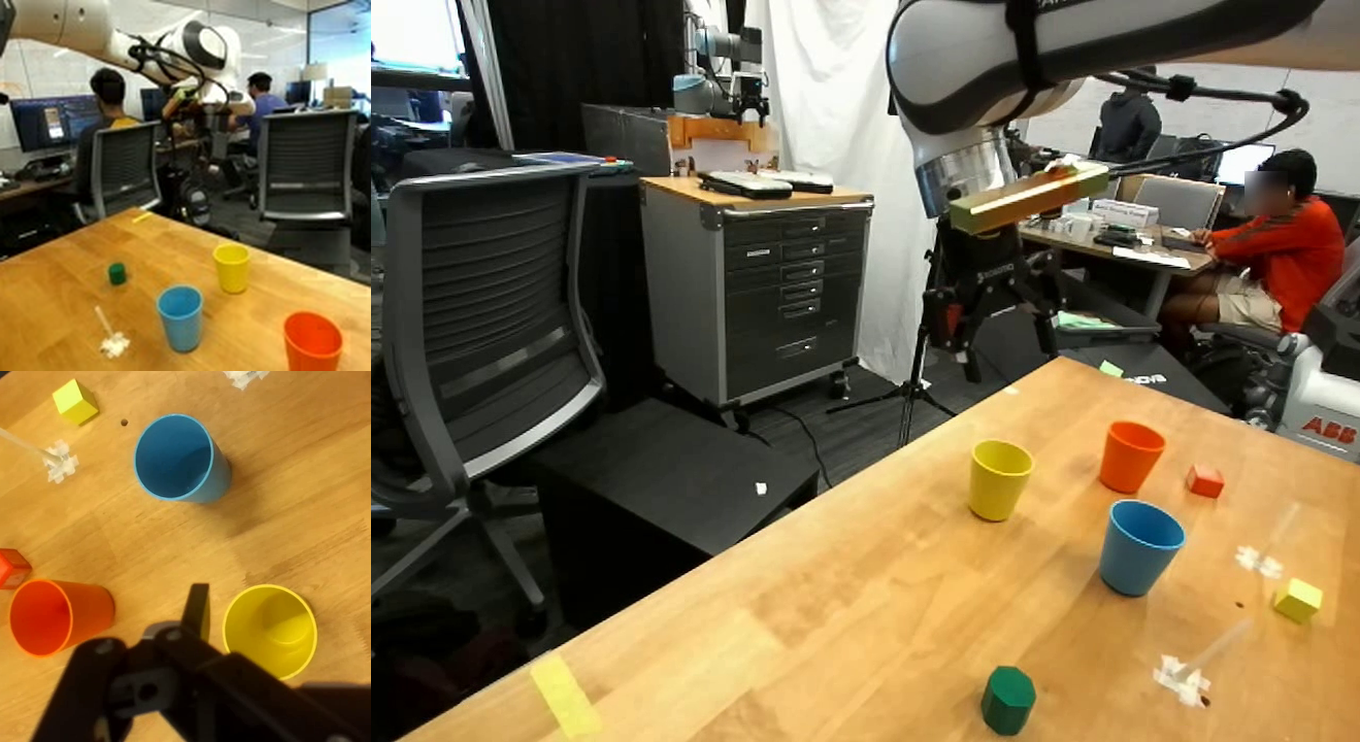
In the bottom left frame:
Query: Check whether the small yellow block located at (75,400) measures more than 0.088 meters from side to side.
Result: Nope
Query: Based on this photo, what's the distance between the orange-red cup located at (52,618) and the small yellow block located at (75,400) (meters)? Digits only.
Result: 0.246
